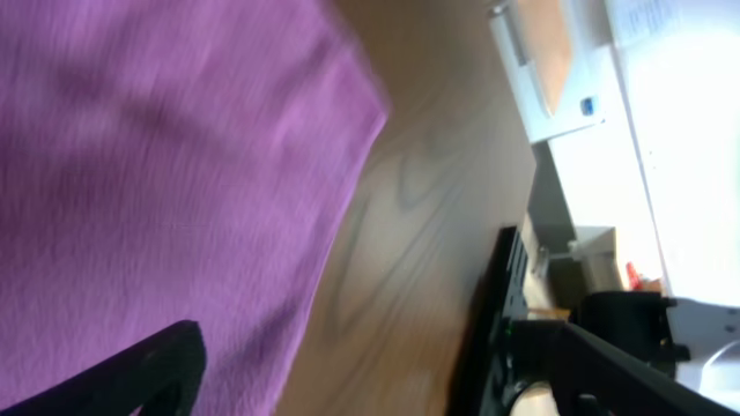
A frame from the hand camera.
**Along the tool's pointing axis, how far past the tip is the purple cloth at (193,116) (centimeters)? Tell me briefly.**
Close to 11.5cm.

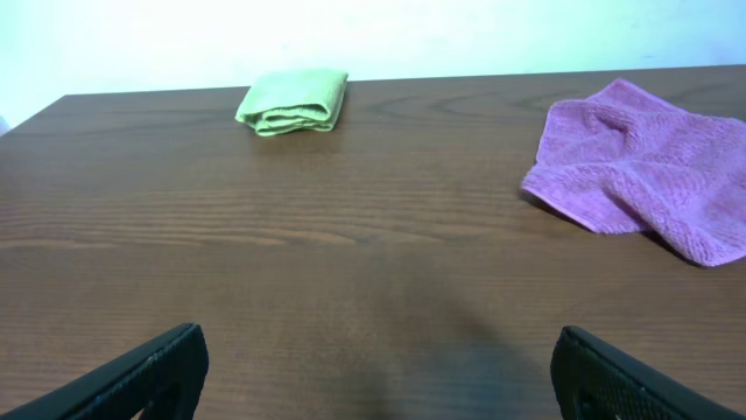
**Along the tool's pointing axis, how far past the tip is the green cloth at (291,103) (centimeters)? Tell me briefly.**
Close to 39.1cm.

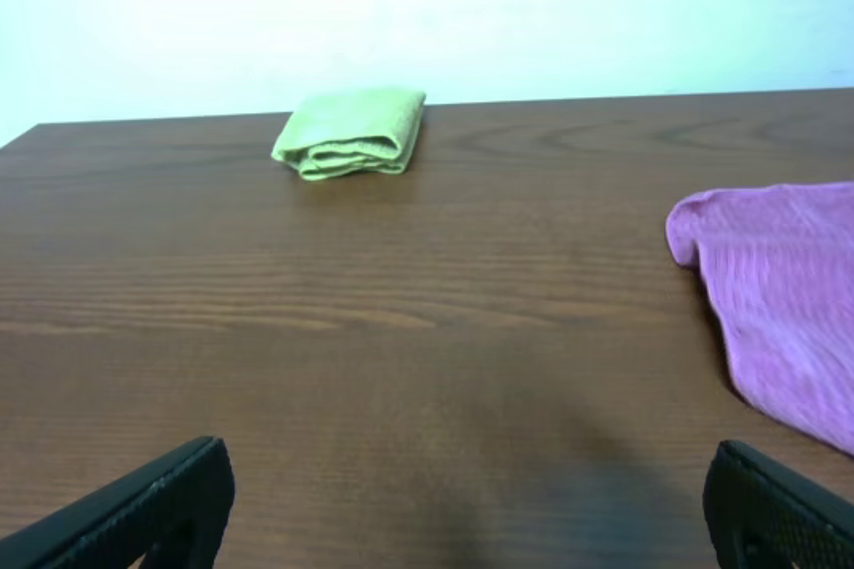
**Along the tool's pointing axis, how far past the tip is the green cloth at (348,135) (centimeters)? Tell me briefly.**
Close to 39.1cm.

